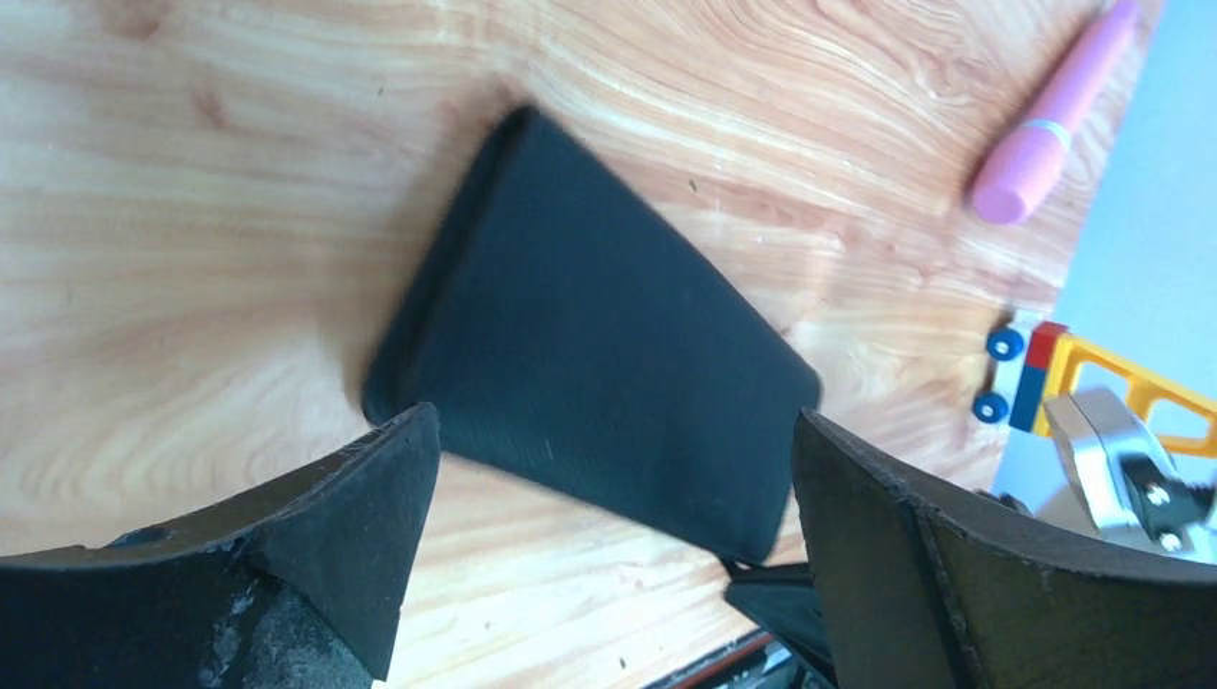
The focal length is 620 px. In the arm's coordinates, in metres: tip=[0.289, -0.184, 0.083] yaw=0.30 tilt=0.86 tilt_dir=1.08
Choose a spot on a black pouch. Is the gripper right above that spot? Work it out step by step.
Black pouch: pixel (619, 386)
Where the gripper would land: (481, 351)
Offset right in the image ~ 0.058 m
Offset up in the image ~ -0.027 m
Image right, in the arm's axes = (cos(yaw), sin(yaw)) = (cos(0.30), sin(0.30)) = (0.955, 0.296)
Image up, in the arm's axes = (-sin(yaw), cos(yaw)) = (-0.296, 0.955)
Move = offset right * image right + offset up * image up = 0.058 * (0.955, 0.296) + (-0.027) * (-0.296, 0.955) = (0.063, -0.009) m
New position = tip + move = (0.289, -0.184) + (0.063, -0.009) = (0.352, -0.193) m
Distance to move = sqrt(0.063**2 + (-0.009)**2) = 0.064 m
Lined up (within 0.02 m)? 0.064 >= 0.02, so no
